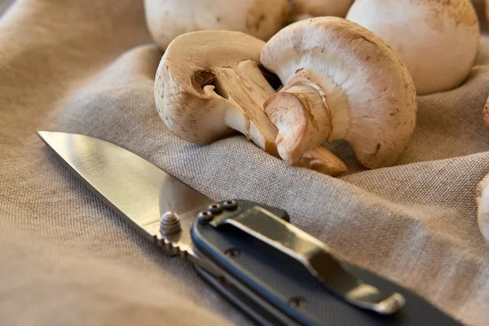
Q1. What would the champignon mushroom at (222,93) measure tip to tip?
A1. About 60 mm.

